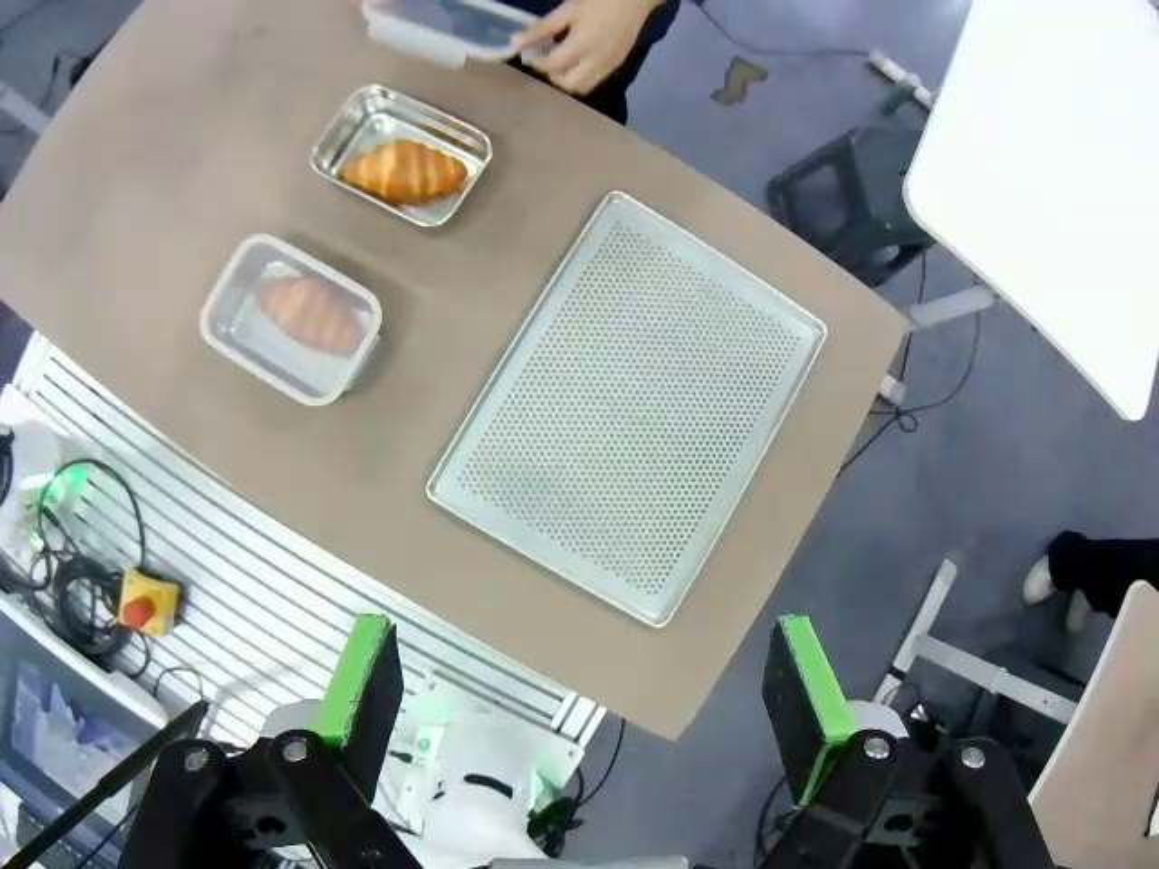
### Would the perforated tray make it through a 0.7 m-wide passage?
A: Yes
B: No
A

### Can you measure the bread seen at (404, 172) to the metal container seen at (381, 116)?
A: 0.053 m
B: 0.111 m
B

